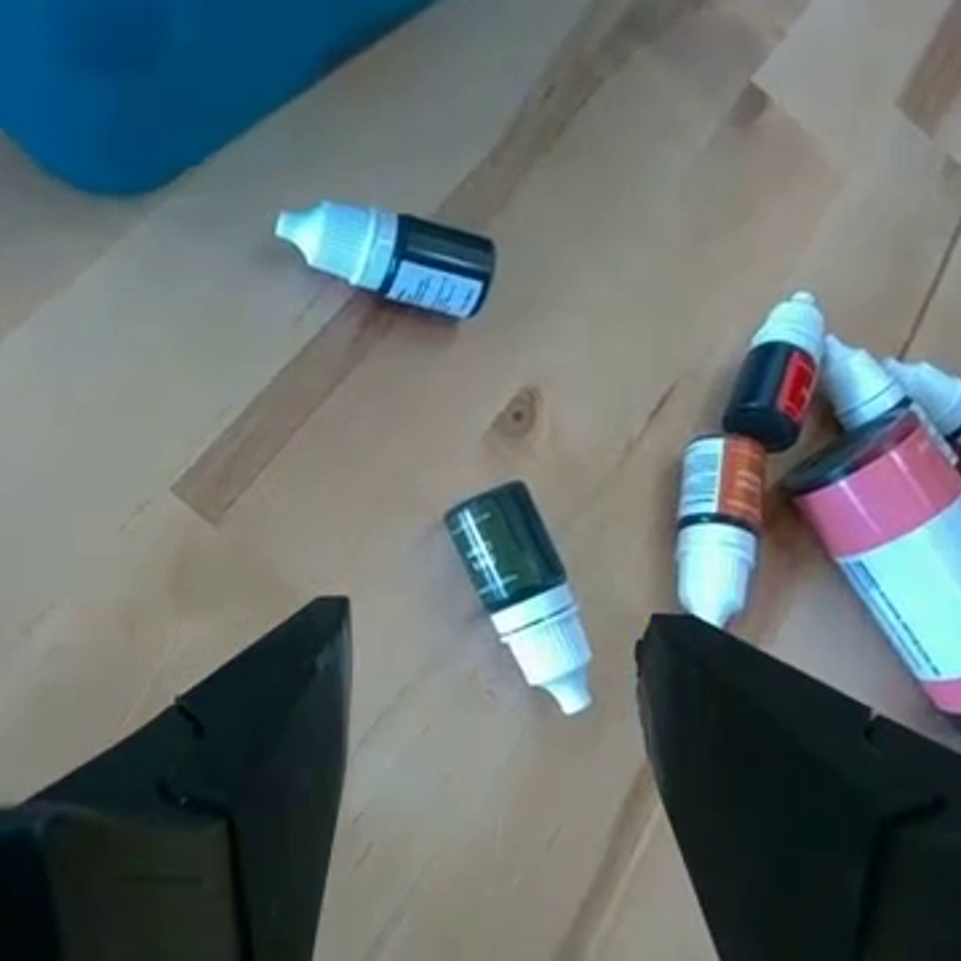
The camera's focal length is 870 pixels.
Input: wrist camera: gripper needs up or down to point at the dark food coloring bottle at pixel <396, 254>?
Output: up
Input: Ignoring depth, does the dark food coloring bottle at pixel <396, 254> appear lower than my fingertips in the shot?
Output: no
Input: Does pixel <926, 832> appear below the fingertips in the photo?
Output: yes
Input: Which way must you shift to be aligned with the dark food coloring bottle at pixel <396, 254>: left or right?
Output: left
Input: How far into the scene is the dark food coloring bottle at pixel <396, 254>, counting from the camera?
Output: 188 millimetres
